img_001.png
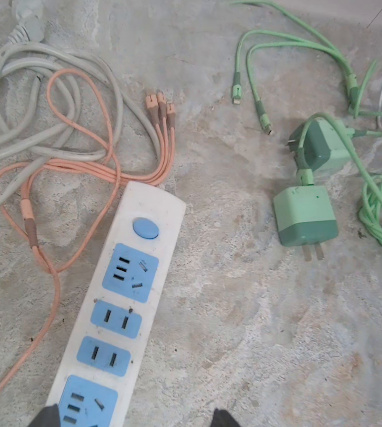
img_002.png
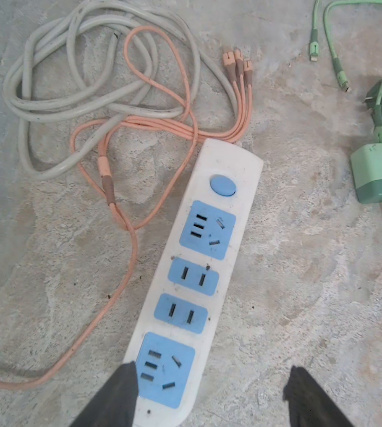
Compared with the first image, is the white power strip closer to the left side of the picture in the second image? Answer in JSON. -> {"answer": "no"}
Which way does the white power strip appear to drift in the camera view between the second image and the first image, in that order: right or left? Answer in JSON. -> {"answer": "left"}
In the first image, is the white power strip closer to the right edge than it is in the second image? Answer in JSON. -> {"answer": "no"}
